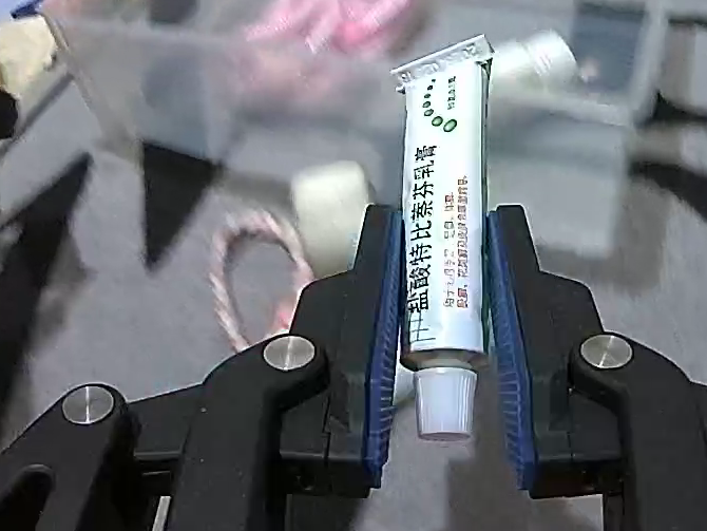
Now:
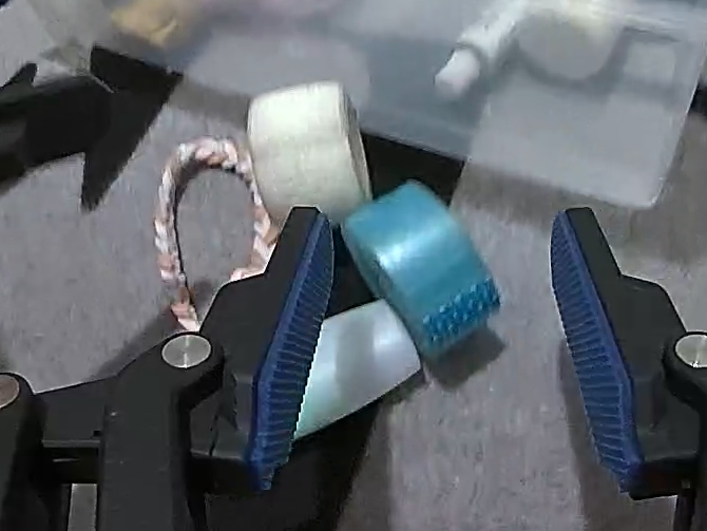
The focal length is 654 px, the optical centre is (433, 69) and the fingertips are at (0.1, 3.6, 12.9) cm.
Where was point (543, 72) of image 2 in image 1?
[515, 153]
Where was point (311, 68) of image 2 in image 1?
[335, 155]
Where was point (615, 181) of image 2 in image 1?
[577, 236]
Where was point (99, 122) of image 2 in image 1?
[152, 201]
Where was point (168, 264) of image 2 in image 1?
[225, 315]
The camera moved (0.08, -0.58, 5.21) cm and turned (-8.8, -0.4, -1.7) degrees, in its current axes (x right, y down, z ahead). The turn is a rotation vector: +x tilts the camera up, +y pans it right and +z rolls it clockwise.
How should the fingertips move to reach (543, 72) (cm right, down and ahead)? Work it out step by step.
Same point in image 1: (515, 153)
Lens distortion: small
With the camera's turn undone = (515, 153) rotated by (8.8, 0.4, 1.7) degrees = (518, 55)
Shift in x = 518 − 543 = -25 px
Pixels from centre = 518 − 433 = 85 px
Depth = (focal length × move right − pixels from centre × move ahead) ÷ shift = (654 × 0.08 − 85 × 5.21) ÷ (-25) = (52.32 − 442.85) ÷ (-25) = -390.53 ÷ (-25) = 15.6 cm
Right of the camera = (x − centre x) × depth ÷ focal length = (543 − 433) × 15.6 ÷ 654 = 2.6 cm
Down from the camera = (y − centre y) × depth ÷ focal length = (72 − 69) × 15.6 ÷ 654 = 0.1 cm
From the fingertips = (right, down, depth) − fingertips = (2.6, 0.1, 15.6) − (0.1, 3.6, 12.9) = (2.5, -3.5, 2.7) cm
Between the fingers? no
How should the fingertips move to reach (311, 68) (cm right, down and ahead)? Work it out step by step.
Same point in image 1: (335, 155)
Lens distortion: small
With the camera's turn undone = (335, 155) rotated by (8.8, 0.4, 1.7) degrees = (339, 51)
Shift in x = 339 − 311 = 28 px
Pixels from centre = 339 − 433 = -94 px
Depth = (focal length × move right − pixels from centre × move ahead) ÷ shift = (654 × 0.08 − (-94) × 5.21) ÷ 28 = (52.32 − (-489.74)) ÷ 28 = 542.06 ÷ 28 = 19.4 cm
Right of the camera = (x − centre x) × depth ÷ focal length = (311 − 433) × 19.4 ÷ 654 = -3.6 cm
Down from the camera = (y − centre y) × depth ÷ focal length = (68 − 69) × 19.4 ÷ 654 = 0.0 cm
From the fingertips = (right, down, depth) − fingertips = (-3.6, 0.0, 19.4) − (0.1, 3.6, 12.9) = (-3.7, -3.6, 6.5) cm
Between the fingers? no
